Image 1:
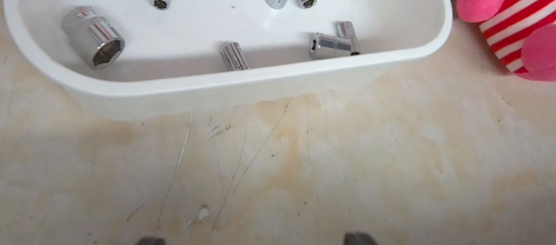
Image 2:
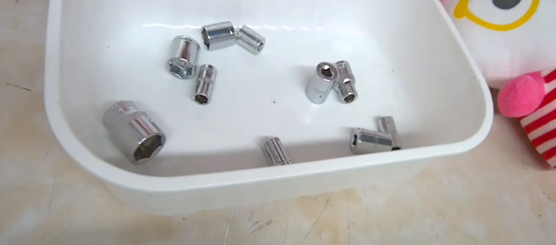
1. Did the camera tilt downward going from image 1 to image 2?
no
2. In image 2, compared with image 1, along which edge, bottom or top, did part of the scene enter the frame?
top
